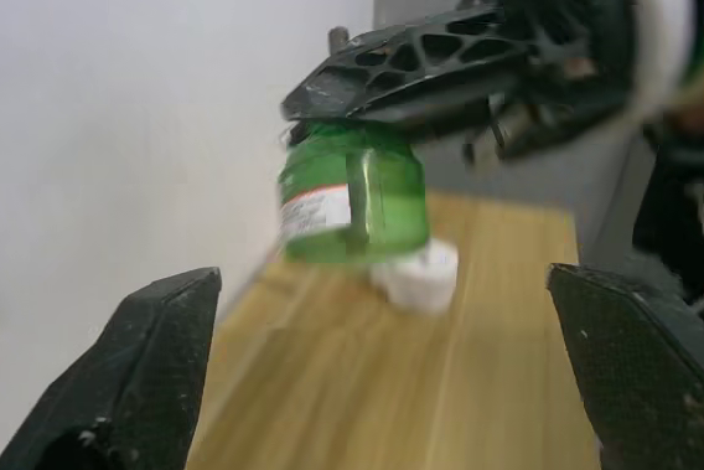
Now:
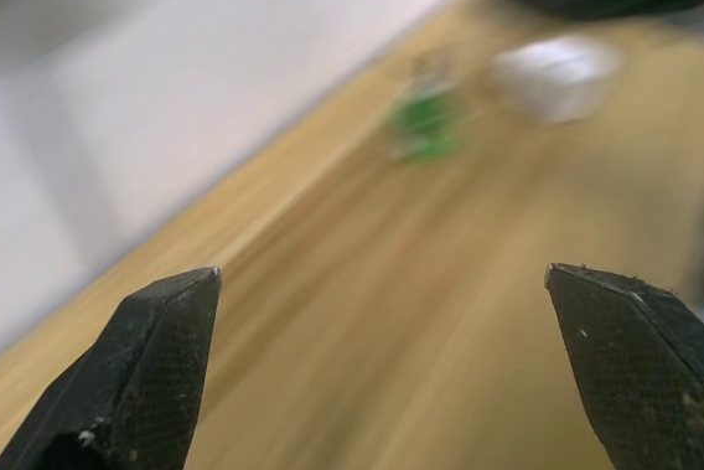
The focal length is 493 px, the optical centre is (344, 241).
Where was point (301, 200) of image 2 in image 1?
[212, 445]
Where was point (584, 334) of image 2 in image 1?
on the gripper
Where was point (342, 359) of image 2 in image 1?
out of view
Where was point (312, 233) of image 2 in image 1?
out of view
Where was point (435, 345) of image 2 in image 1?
out of view
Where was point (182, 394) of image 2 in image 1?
on the gripper
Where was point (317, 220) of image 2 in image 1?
[233, 467]
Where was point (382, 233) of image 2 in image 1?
[304, 468]
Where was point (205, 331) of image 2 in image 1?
on the gripper
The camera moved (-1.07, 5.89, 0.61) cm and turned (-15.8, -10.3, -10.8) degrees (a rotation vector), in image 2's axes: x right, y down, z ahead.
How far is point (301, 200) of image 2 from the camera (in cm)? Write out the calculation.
Same point in image 1: (212, 445)
Lens distortion: small
Corrected for the turn = (212, 445) rotated by (15.8, 10.3, 10.8) degrees = (289, 278)
Parallax in y = 278 - 200 = 78 px
Pixels from centre = 278 - 241 = 37 px
Depth = (focal length · move down - pixels from centre · move ahead) / parallax = (493 · 5.89 - 37 · 0.61) / 78 = (2903.77 - 22.57) / 78 = 2881.2 / 78 = 36.9 cm
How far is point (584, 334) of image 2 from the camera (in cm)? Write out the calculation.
Same point in image 1: it moves with the camera, so can't triangulate
Depth ≈ 8.8 cm
